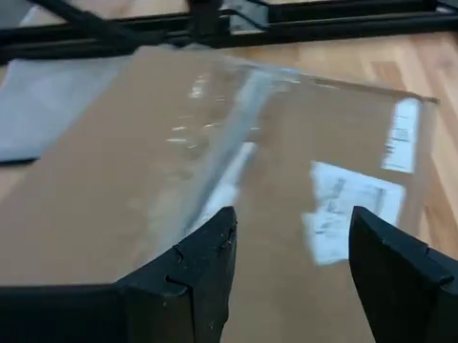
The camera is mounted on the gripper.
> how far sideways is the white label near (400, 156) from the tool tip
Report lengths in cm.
right 13.5 centimetres
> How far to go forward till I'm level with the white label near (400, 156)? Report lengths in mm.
230 millimetres
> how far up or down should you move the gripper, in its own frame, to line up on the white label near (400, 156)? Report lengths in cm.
down 5.2 centimetres
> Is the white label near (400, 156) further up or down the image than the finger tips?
up
